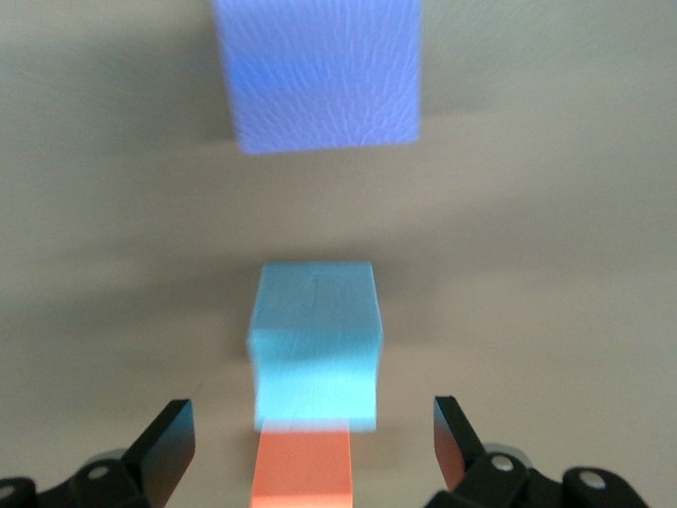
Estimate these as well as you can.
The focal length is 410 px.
- the blue block seen at [315, 350]-the orange block seen at [305, 470] closer to camera: The blue block.
- Distance (point [634, 398], the purple block seen at [318, 74]): 319 mm.
- nearer to lens (point [159, 191] / the purple block seen at [318, 74]): The purple block seen at [318, 74].
- point [634, 398] camera distance: 294 mm.
- point [110, 326] depth from viewpoint: 249 mm.
